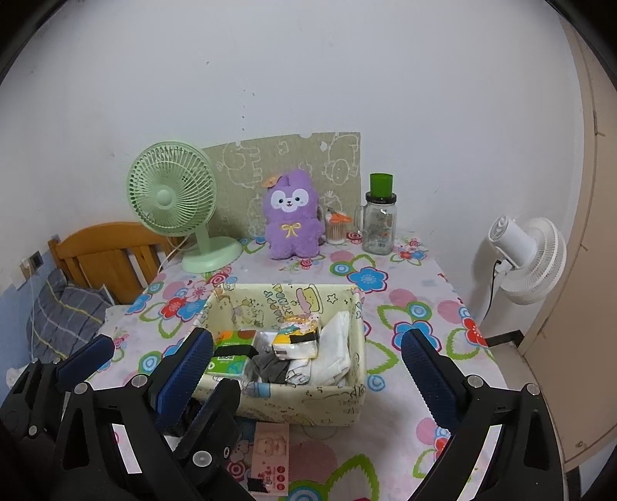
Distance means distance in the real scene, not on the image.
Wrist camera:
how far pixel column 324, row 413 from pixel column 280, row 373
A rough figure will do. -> approx. 8 cm
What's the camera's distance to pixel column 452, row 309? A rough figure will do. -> approx. 37 cm
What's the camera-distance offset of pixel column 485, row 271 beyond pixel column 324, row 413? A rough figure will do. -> approx. 53 cm
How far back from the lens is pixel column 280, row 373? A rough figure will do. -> approx. 26 cm
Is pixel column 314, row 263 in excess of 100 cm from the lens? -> no
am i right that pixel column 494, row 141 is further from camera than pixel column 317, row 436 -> yes
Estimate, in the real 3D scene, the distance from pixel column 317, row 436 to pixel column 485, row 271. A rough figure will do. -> approx. 87 cm
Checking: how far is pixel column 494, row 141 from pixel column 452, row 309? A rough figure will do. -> approx. 58 cm
